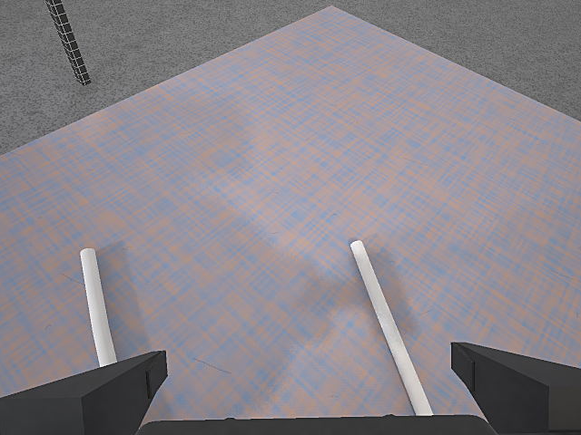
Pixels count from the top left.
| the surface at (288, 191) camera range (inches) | 9.0 |
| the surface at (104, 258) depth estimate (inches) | 7.4 |
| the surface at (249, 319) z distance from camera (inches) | 6.9 |
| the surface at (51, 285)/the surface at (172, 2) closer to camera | surface at (51, 285) |
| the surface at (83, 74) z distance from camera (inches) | 55.9 |
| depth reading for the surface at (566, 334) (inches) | 7.5 |
